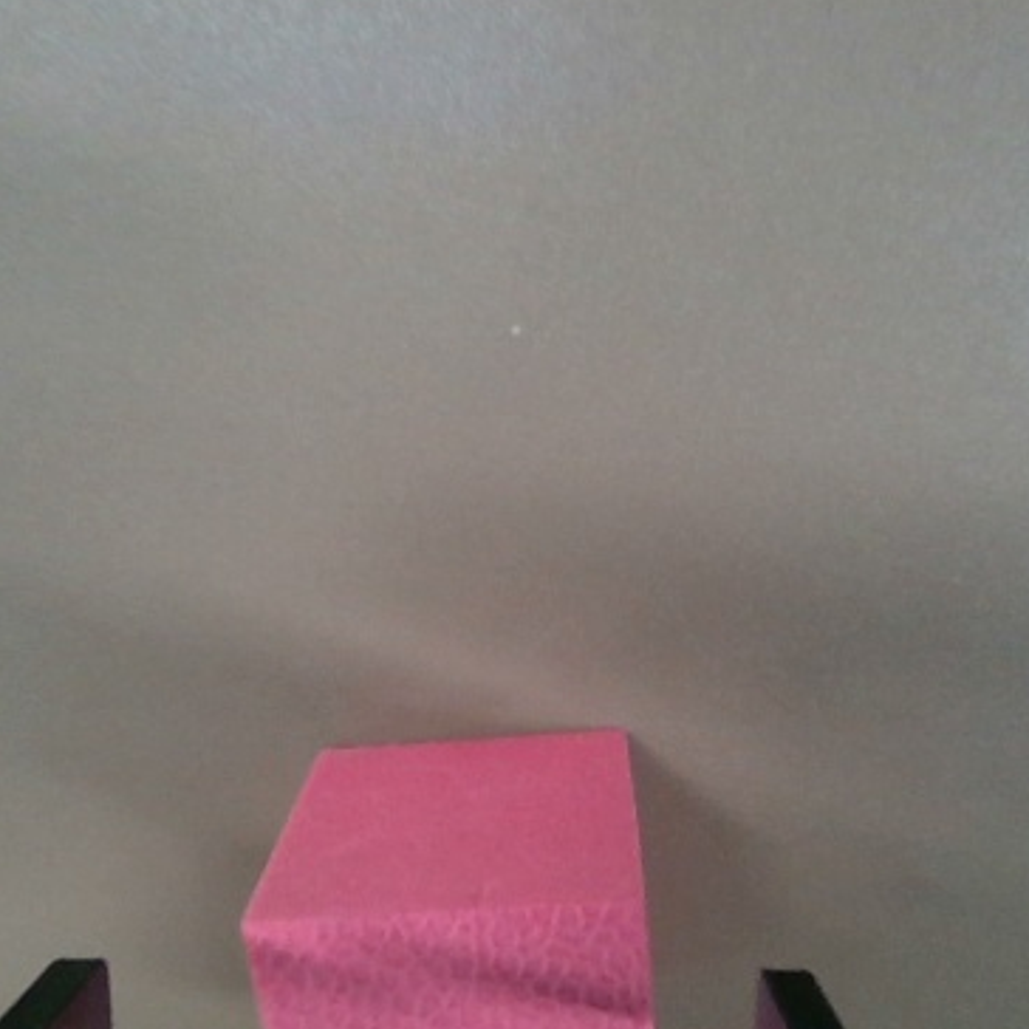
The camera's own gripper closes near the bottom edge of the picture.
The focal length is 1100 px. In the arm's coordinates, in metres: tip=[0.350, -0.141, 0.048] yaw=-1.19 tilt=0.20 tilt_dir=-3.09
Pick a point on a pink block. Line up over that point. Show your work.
Pink block: at (448, 908)
Spot straight below the gripper: (435, 1019)
Offset right in the image ~ 0.003 m
Offset up in the image ~ 0.018 m
Image right, in the arm's axes = (cos(yaw), sin(yaw)) = (cos(-1.19), sin(-1.19)) = (0.372, -0.928)
Image up, in the arm's axes = (-sin(yaw), cos(yaw)) = (0.928, 0.372)
Move = offset right * image right + offset up * image up = 0.003 * (0.372, -0.928) + 0.018 * (0.928, 0.372) = (0.018, 0.004) m
Target = tip + move = (0.350, -0.141) + (0.018, 0.004) = (0.368, -0.137) m
Length of the move = sqrt(0.018**2 + 0.004**2) = 0.018 m
Lined up before the move (within 0.02 m)? 0.018 < 0.02, so yes
